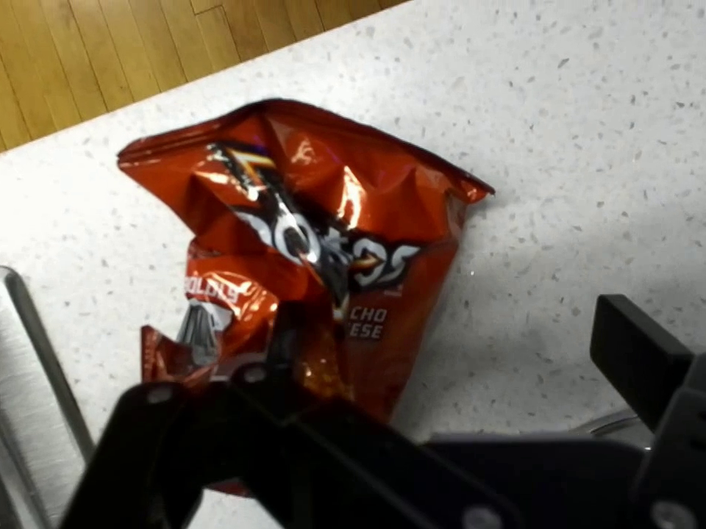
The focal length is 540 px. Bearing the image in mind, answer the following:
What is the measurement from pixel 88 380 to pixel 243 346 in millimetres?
104

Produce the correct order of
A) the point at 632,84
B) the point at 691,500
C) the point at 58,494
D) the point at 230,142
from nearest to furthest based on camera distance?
the point at 691,500
the point at 230,142
the point at 632,84
the point at 58,494

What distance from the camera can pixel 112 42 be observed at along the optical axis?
1080 mm

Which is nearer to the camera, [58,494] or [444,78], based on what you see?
[444,78]

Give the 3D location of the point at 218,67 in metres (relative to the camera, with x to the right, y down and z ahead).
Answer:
(-0.271, -0.397, 1.075)

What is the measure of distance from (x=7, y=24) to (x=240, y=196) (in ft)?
4.102

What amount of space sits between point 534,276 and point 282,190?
0.109 m

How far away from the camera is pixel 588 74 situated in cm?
19.8

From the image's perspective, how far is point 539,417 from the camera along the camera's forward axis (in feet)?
0.701

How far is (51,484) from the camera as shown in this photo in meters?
0.232

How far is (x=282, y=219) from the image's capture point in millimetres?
150

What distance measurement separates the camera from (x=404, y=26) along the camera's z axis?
0.200 meters

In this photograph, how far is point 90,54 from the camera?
108.7 centimetres

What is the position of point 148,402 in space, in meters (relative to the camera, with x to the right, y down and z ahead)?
(-0.039, 0.027, 0.103)

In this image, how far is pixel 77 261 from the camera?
0.723ft

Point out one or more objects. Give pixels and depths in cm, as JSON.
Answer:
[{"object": "bag", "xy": [313, 220], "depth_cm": 16.1}]

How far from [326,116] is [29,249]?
0.470ft

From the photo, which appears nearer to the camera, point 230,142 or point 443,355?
point 230,142
